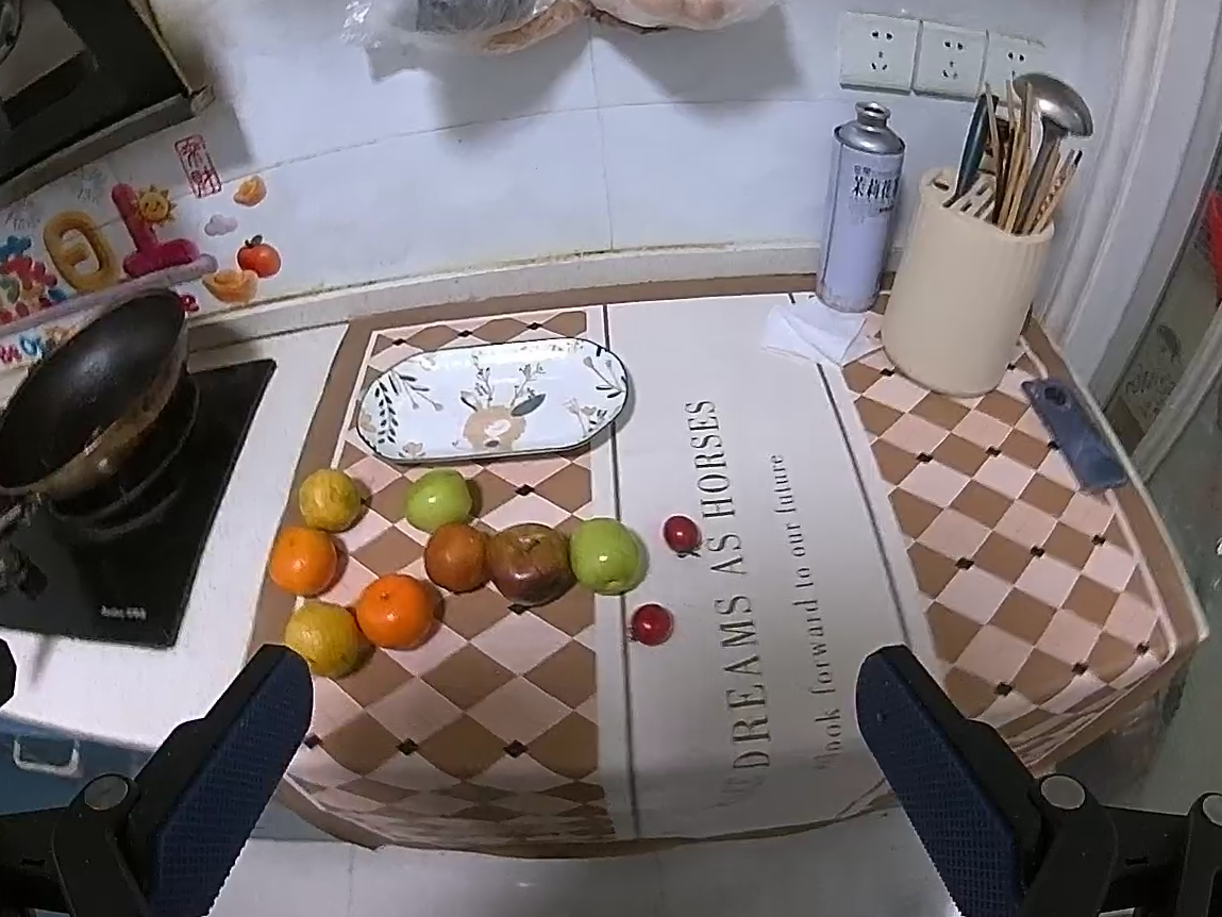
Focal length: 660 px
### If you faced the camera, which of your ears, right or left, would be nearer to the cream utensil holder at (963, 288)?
left

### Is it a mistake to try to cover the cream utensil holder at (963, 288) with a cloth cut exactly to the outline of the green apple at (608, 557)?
yes

